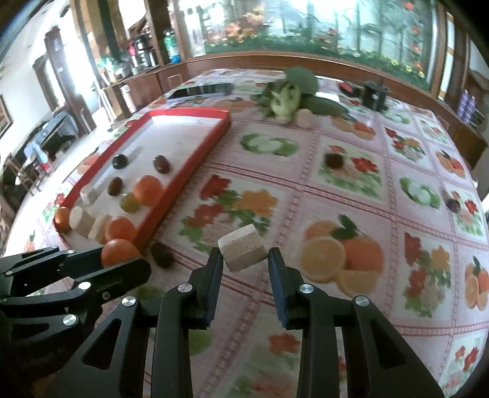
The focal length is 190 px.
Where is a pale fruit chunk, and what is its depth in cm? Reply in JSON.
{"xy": [243, 251], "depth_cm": 11.5}
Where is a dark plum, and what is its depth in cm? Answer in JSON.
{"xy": [162, 256], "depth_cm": 15.8}
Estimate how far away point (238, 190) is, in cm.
21.1
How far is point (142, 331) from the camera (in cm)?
5.8
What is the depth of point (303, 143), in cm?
25.0
